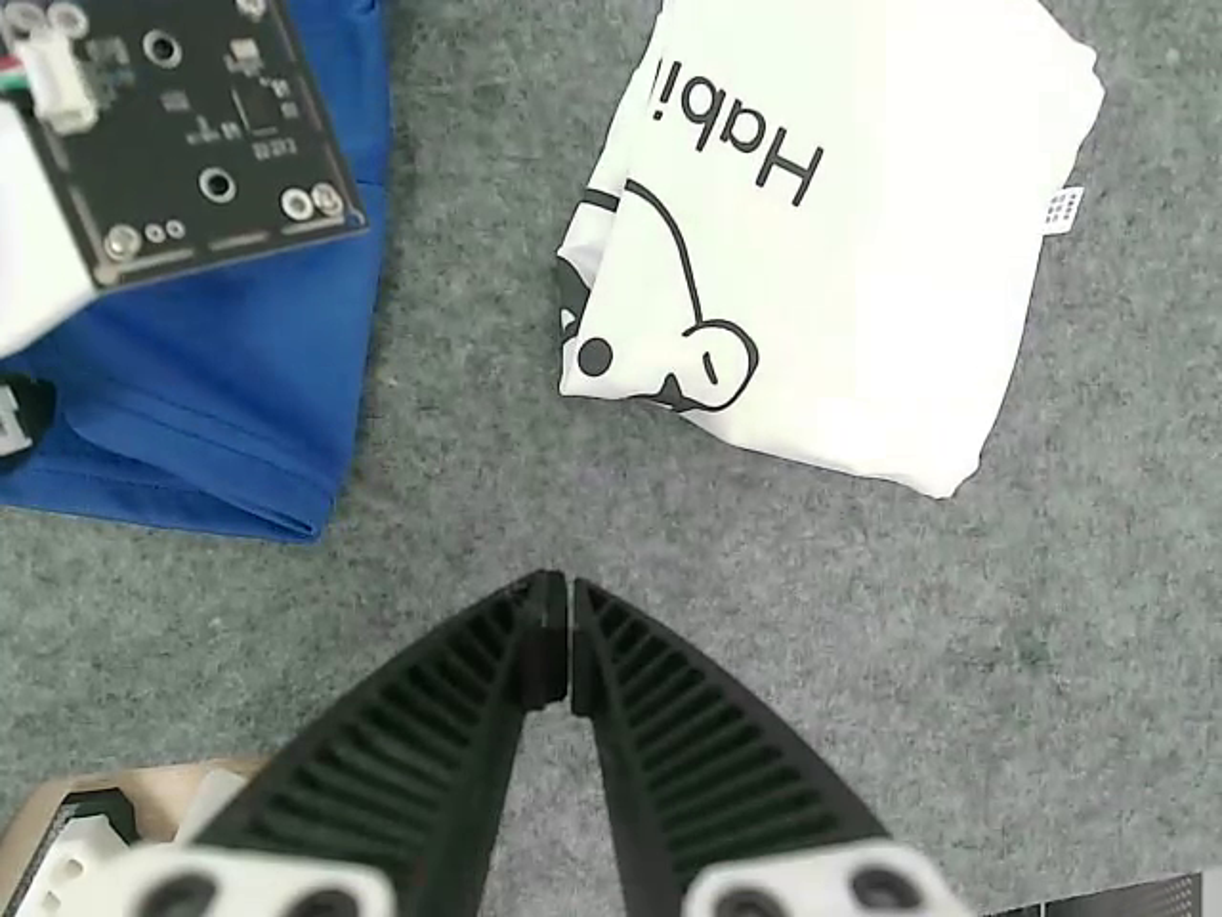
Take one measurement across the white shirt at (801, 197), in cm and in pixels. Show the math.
True size ≈ 14.0 cm
Edge pixels: (606, 140), (1035, 267)
Size in pixels = √((1035 - 606)² + (267 - 140)²) = 447 px
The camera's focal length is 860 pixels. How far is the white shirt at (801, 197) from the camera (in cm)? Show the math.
Depth = focal length · true size / size in pixels = 860 · 14.0 / 447 = 26.9 cm
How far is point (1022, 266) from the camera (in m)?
0.273
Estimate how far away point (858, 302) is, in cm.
26.4
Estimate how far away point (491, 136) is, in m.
0.257
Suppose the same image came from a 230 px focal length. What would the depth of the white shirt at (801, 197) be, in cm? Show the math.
Depth = focal length · true size / size in pixels = 230 · 14.0 / 447 = 7.2 cm
